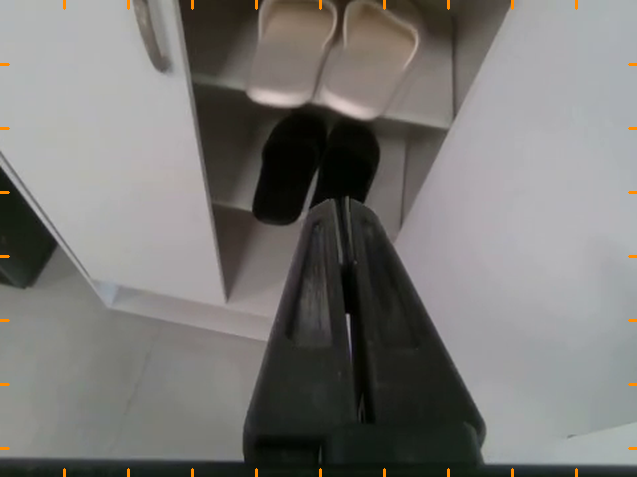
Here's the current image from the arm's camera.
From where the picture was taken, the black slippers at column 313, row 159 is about 629 mm away.
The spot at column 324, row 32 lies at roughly 492 mm from the camera.
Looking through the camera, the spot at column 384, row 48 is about 474 mm away.
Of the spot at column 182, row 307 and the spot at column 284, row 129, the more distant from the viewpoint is the spot at column 182, row 307.
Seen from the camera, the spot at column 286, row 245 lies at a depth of 826 mm.
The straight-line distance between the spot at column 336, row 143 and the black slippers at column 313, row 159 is 41 mm.
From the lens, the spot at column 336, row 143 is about 632 mm away.
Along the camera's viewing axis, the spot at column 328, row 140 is 652 mm out.
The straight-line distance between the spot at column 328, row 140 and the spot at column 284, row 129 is 68 mm.
